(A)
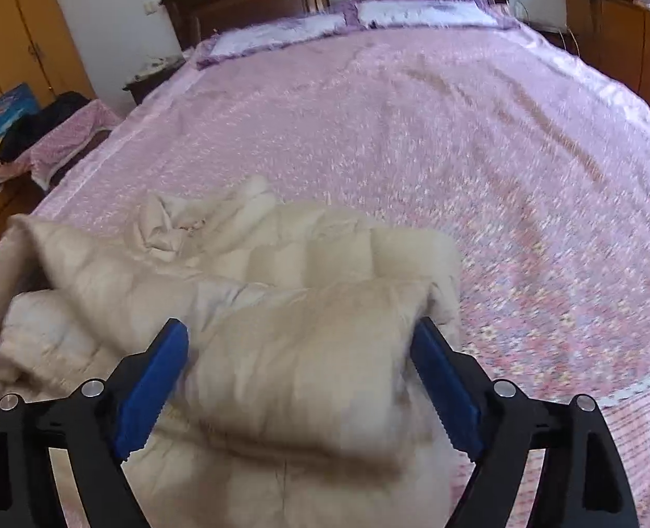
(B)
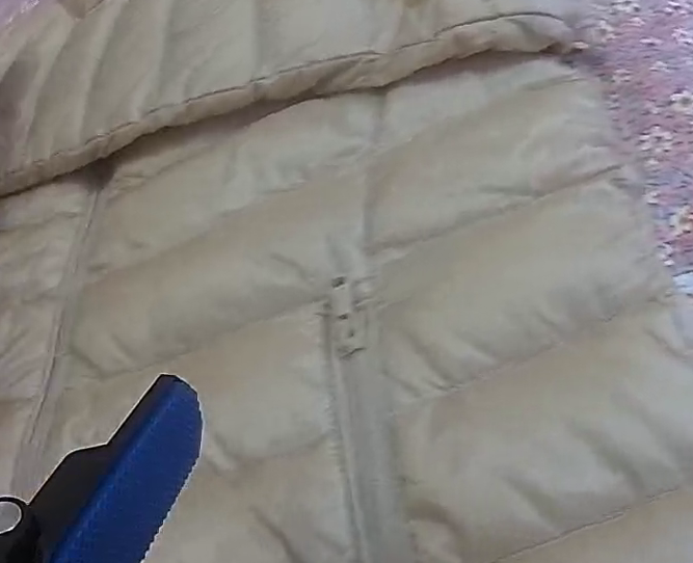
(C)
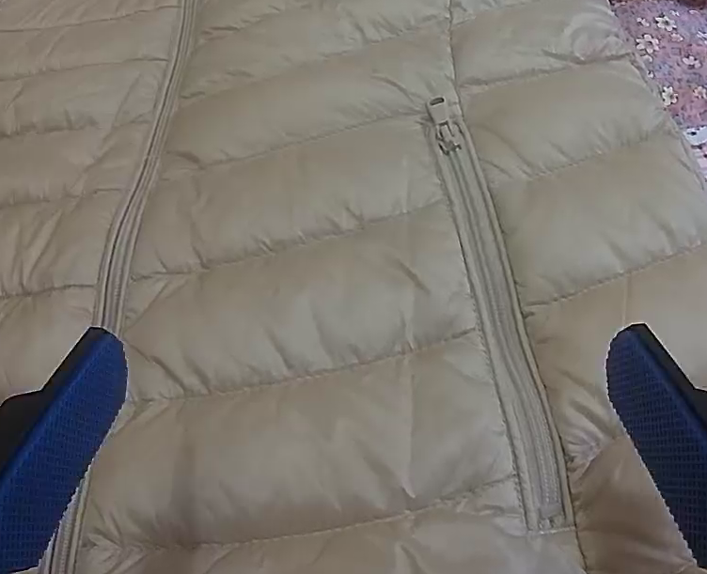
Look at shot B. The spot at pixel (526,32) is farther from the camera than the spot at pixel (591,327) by 4.8 cm.
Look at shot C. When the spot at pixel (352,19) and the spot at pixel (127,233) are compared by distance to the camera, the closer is the spot at pixel (127,233).
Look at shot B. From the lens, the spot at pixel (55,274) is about 25.1 cm away.
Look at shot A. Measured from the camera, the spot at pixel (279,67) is 80.7 cm away.
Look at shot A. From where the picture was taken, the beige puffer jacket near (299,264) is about 22.2 cm away.
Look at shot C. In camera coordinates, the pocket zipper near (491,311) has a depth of 16.8 cm.
